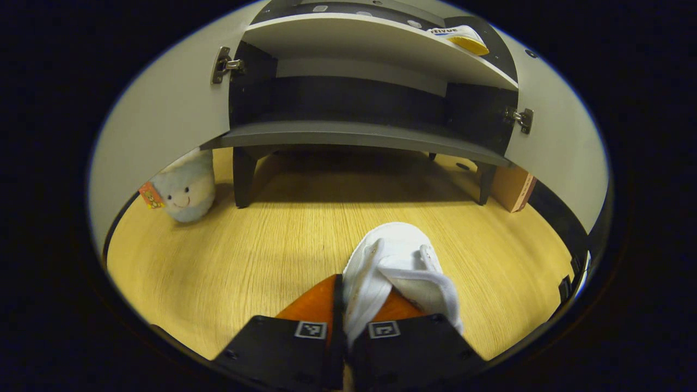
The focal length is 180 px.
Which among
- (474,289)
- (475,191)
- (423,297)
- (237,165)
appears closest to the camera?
(423,297)

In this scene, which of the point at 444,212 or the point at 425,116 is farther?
the point at 425,116

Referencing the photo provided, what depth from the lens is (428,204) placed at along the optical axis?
28.2 cm

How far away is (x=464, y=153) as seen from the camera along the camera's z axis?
0.665 feet

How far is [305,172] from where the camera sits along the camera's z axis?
1.135 feet

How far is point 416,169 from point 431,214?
0.186 metres

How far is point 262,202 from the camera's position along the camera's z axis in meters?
0.255

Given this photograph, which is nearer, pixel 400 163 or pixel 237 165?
pixel 237 165

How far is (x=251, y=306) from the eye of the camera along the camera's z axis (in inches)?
4.68

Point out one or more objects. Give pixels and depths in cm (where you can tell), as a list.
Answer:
- wooden floor [261,239]: 19.4 cm
- shoe cabinet [359,133]: 18.1 cm
- white shoe [397,267]
- plush toy [184,188]

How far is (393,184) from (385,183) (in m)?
0.017

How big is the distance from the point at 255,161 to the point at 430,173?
0.377 meters

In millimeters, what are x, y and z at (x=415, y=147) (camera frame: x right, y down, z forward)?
(84, -73, 196)

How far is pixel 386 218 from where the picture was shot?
9.77 inches

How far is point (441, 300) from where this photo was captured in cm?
7.3

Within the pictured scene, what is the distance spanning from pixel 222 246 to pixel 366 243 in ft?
0.587

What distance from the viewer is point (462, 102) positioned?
1.023ft

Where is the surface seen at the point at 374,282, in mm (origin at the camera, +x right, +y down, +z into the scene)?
(17, 62, 101)
